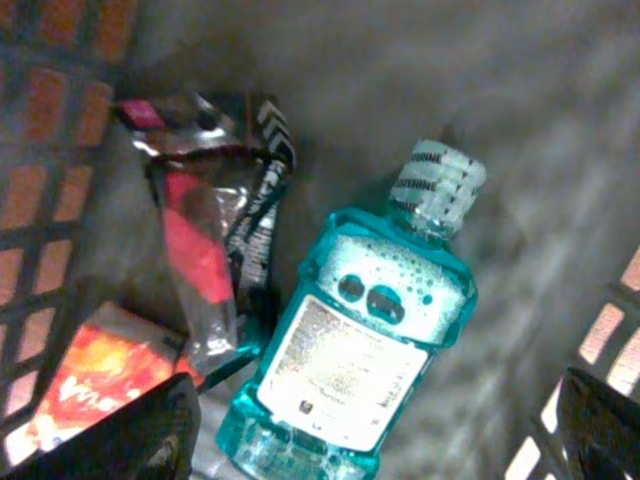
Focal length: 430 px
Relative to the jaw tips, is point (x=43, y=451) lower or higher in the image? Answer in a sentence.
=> In the image, point (x=43, y=451) appears lower than the jaw tips.
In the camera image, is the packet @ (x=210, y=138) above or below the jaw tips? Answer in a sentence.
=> The packet @ (x=210, y=138) appears above the jaw tips in the camera image.
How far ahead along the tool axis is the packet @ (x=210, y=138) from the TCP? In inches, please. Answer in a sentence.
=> The forward distance from the fingertips along the tool axis to the packet @ (x=210, y=138) is 4.2 inches.
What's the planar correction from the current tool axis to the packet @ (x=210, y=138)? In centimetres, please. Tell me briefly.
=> Shift 6.9 centimetres left and 3.2 centimetres up.
